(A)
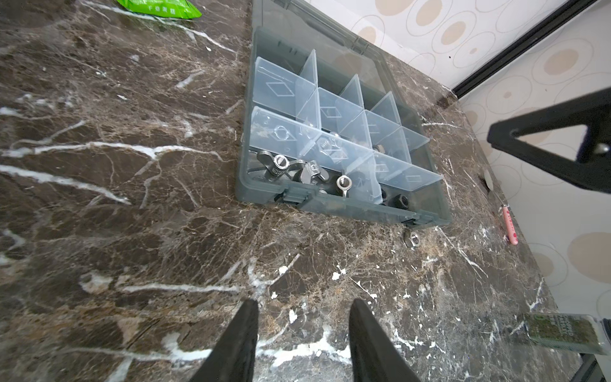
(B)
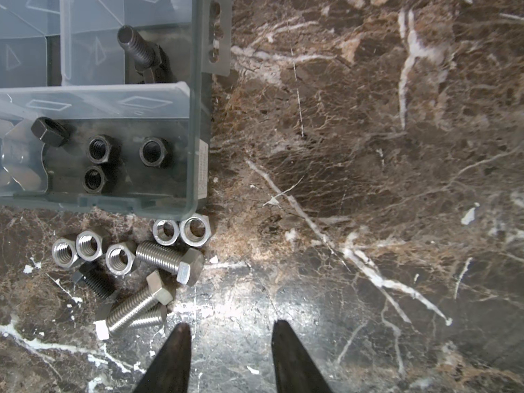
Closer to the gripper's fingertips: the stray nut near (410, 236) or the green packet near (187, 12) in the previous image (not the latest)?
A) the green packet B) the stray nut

B

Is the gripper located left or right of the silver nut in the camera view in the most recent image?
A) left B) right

B

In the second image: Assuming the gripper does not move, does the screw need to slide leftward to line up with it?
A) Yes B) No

B

